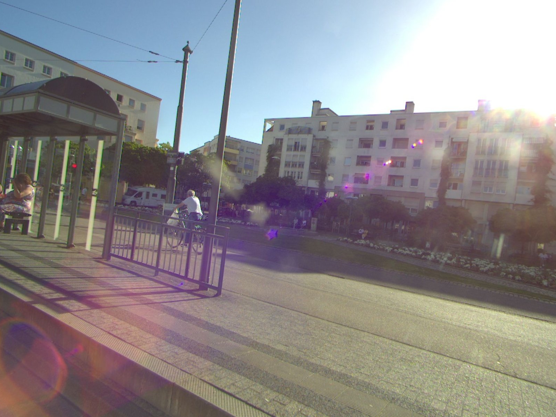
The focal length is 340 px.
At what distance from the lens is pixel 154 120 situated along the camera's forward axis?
61.4m

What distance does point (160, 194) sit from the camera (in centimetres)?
4763

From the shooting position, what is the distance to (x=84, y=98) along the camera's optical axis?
5.99 metres

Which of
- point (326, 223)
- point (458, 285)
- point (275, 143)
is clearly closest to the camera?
point (458, 285)

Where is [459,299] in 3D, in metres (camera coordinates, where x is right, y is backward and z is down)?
(4.55, -8.25, 2.19)

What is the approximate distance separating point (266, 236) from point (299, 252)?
5.34 meters

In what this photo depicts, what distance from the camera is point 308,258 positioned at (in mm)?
12370

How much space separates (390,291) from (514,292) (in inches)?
180

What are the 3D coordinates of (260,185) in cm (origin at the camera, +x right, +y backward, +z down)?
(-178, -3710, -235)

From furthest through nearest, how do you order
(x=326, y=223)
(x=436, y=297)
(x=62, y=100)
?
(x=326, y=223), (x=436, y=297), (x=62, y=100)

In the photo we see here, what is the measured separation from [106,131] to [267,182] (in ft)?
102

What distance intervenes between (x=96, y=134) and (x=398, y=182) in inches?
2197

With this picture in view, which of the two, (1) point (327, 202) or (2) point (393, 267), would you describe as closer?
(2) point (393, 267)

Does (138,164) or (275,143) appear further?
(275,143)

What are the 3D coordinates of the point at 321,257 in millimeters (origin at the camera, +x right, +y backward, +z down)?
(1645, -12748, 1782)

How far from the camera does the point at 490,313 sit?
6.91 meters

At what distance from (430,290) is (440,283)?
134cm

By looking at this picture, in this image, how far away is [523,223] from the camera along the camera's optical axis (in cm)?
2588

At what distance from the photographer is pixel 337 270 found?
10776 millimetres

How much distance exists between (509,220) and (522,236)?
7500 mm

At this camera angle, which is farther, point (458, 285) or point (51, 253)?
point (458, 285)

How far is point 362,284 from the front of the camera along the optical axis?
888cm

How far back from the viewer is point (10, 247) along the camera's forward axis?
6356 millimetres
